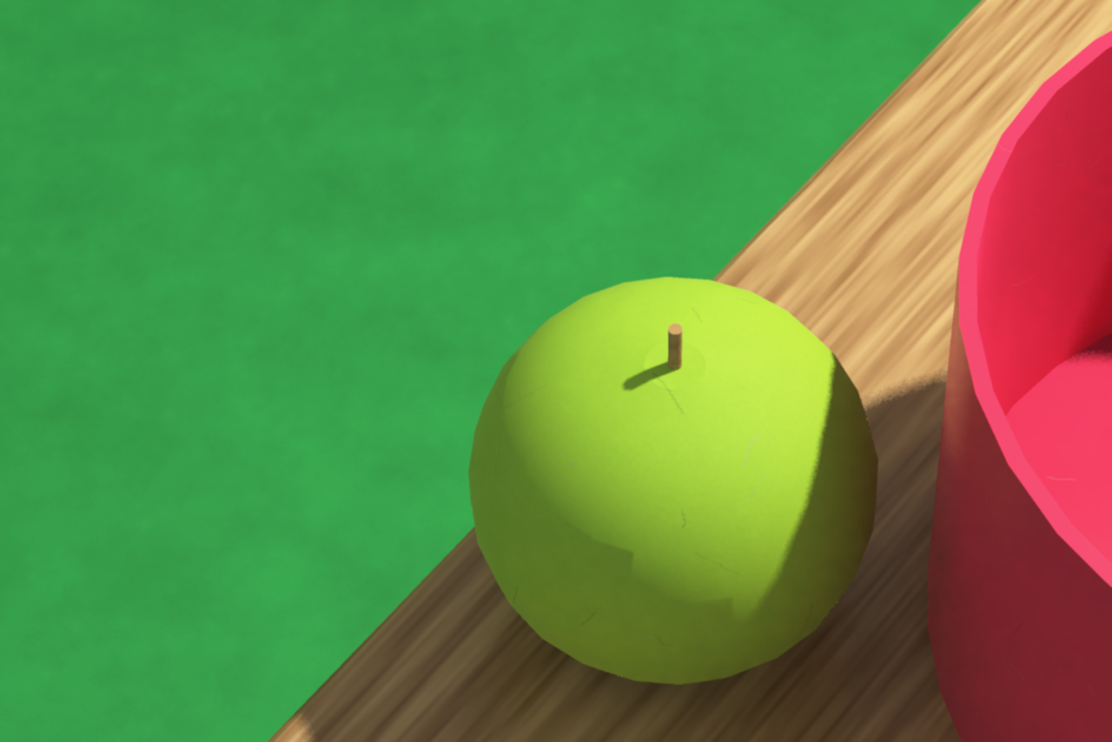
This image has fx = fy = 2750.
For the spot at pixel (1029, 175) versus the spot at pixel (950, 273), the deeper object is the spot at pixel (950, 273).
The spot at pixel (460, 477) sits 143.0 cm from the camera.
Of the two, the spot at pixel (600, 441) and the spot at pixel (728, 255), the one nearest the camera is the spot at pixel (600, 441).
